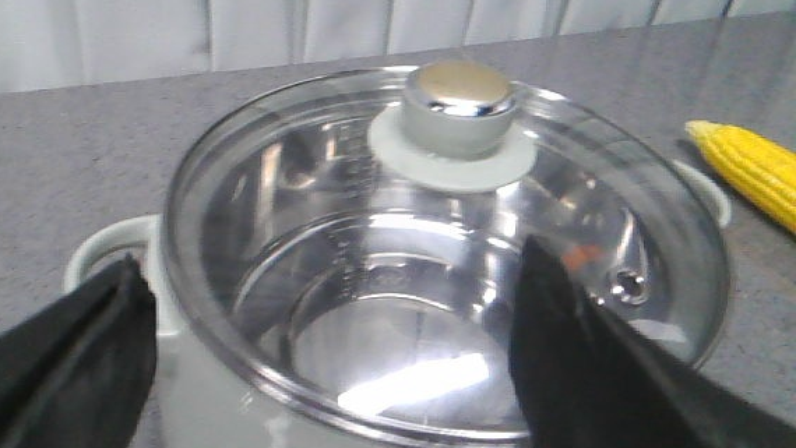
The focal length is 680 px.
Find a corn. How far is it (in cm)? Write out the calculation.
Location: (757, 165)
Endpoints: (734, 186), (769, 141)
Apparent size = √((769 - 734)² + (186 - 141)²) = 57 px
True size ≈ 4.3 cm
Distance = focal length × true size / apparent size = 680 × 4.3 / 57 = 51.3 cm
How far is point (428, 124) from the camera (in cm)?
26.4
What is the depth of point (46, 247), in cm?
46.2
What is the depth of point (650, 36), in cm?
81.9
